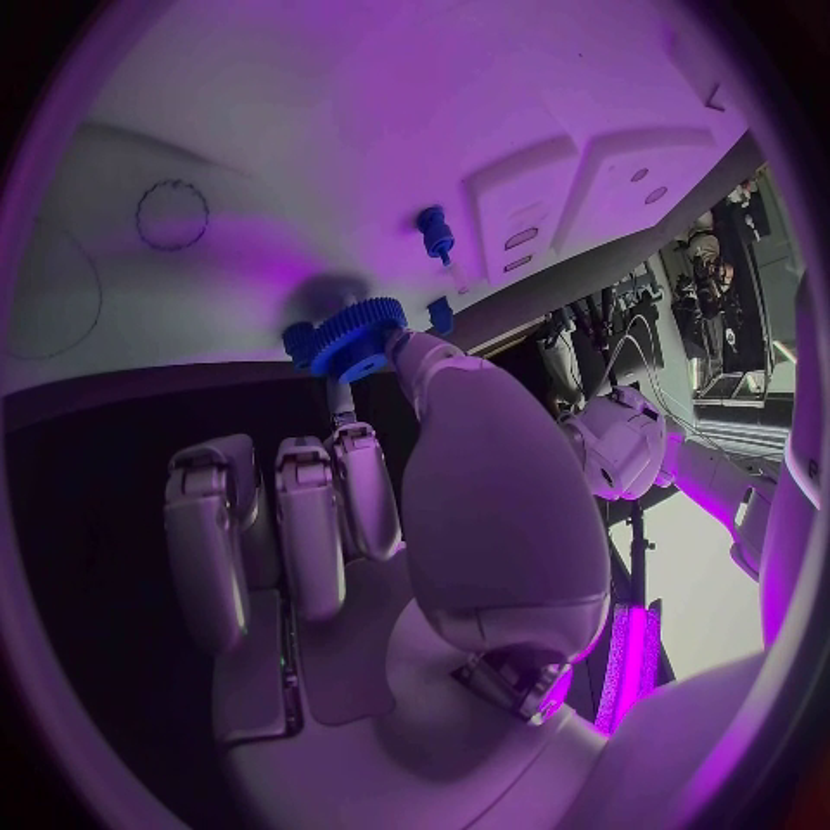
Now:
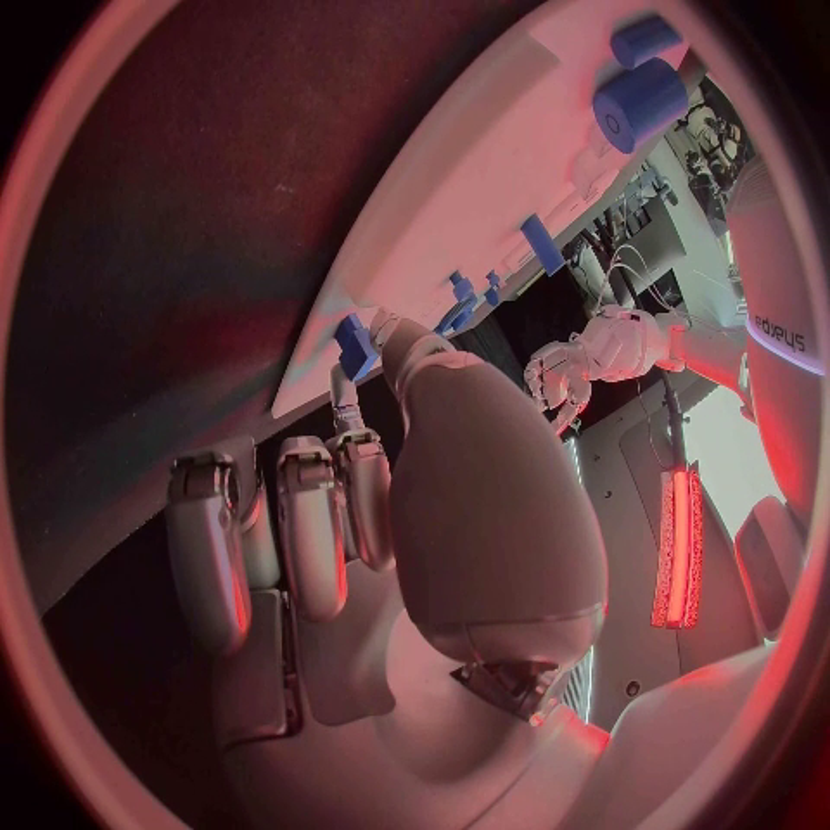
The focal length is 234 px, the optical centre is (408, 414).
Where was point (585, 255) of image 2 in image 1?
[560, 340]
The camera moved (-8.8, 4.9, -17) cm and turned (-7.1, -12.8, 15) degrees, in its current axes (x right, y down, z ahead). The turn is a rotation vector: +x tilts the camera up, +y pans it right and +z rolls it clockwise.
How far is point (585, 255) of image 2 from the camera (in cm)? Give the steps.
Match in image 1: (560, 340)
Lens distortion: too large to triangulate
Depth by eye ≈ 107.4 cm
